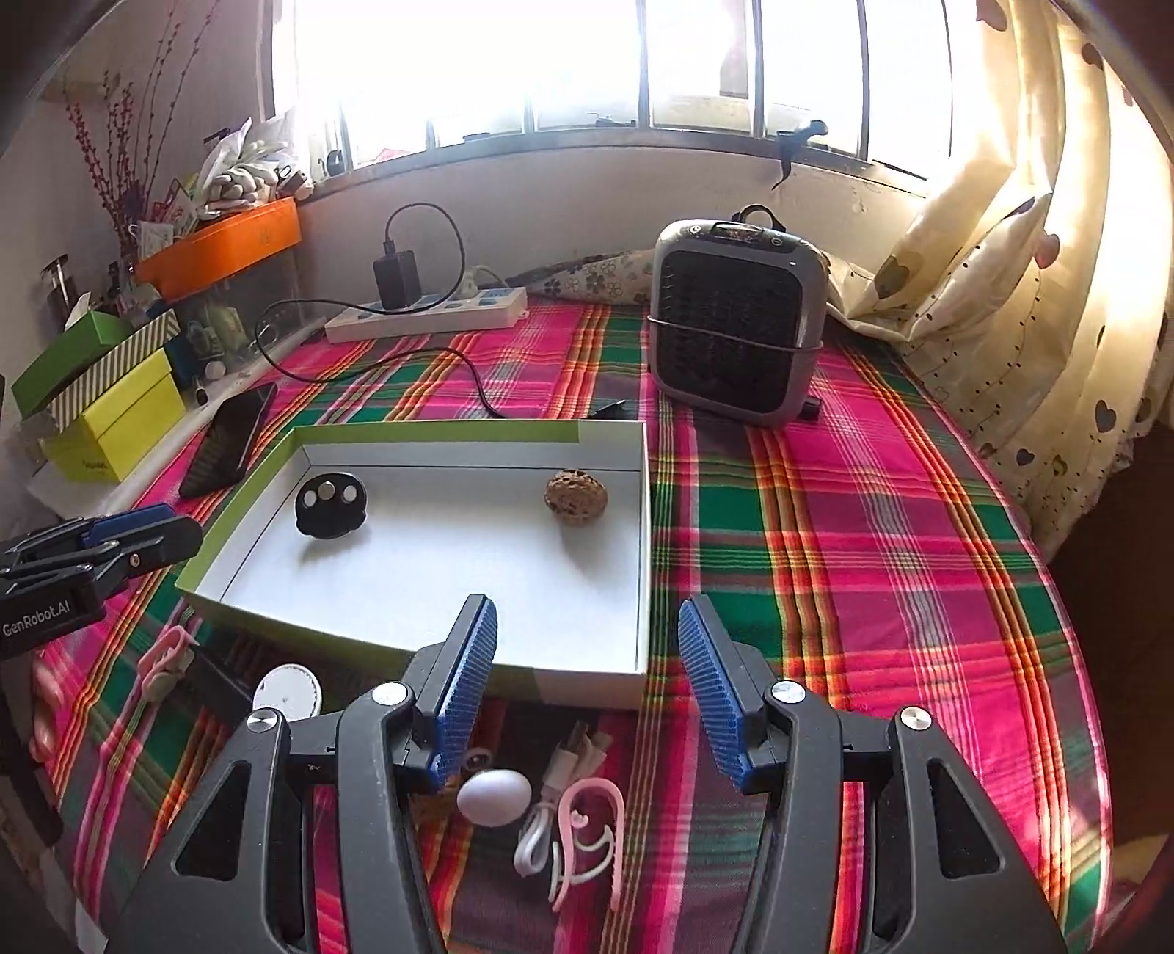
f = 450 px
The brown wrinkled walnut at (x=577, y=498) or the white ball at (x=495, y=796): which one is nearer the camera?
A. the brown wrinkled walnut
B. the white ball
B.

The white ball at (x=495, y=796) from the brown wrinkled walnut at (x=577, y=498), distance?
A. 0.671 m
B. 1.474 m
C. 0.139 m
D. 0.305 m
C.

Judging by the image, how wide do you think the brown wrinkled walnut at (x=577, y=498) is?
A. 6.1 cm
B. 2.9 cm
B.

